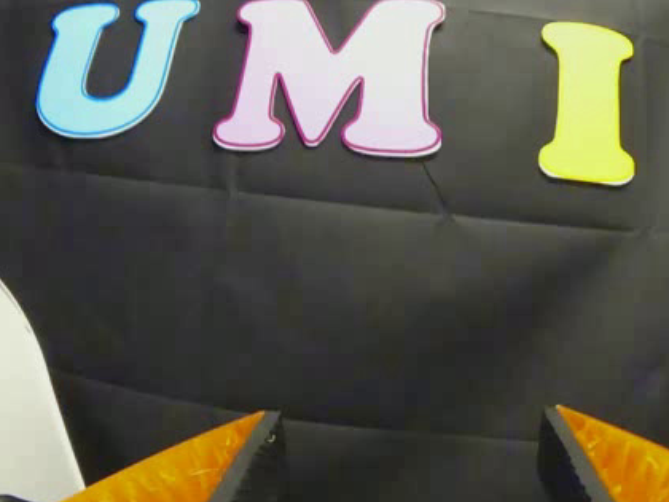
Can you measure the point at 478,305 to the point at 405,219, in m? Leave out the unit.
0.179
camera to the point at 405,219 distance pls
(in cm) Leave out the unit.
75.5
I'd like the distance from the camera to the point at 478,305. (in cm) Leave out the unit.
72.4
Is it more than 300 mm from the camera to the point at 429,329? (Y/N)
Y
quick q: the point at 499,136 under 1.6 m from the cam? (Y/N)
Y
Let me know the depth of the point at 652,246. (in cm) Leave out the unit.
68.9
